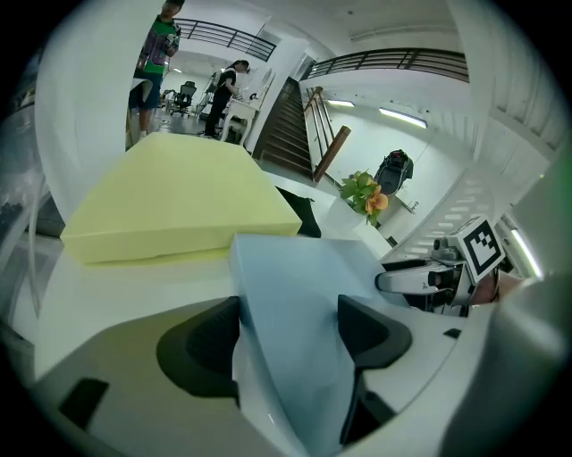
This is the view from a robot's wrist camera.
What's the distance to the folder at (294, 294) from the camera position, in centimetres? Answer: Approximately 9.5 cm.
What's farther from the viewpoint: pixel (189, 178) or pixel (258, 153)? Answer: It would be pixel (258, 153).
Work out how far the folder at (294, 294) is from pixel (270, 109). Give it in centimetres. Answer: About 238.6 cm apart.
